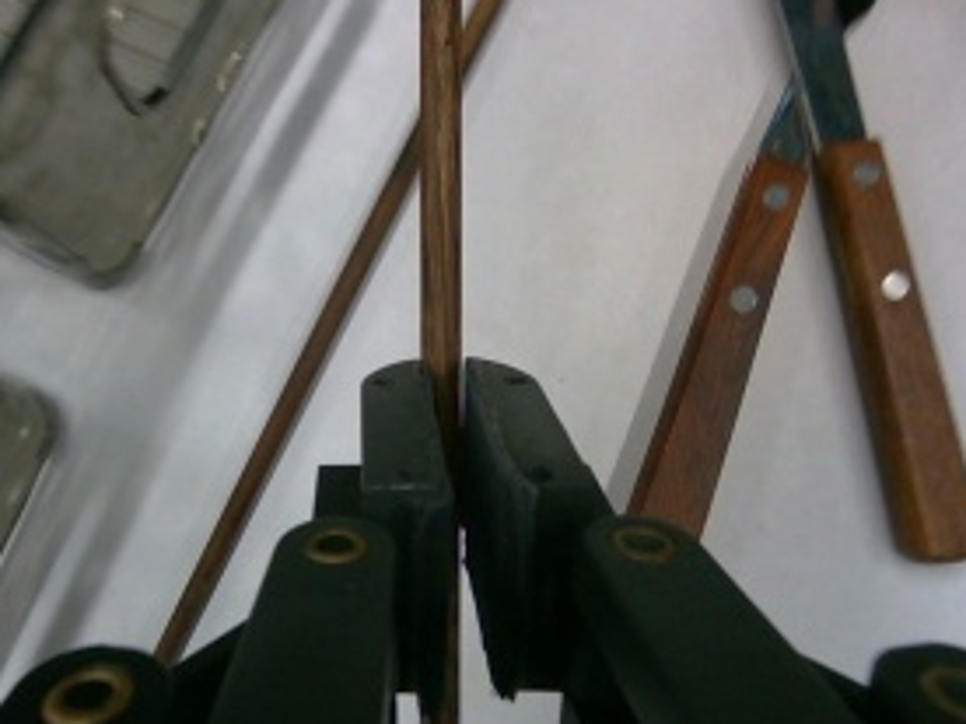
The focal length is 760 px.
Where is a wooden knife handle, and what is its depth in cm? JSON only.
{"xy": [908, 414], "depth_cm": 16.7}
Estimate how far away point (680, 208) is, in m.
0.188
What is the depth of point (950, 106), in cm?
19.0
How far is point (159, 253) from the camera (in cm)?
19.0
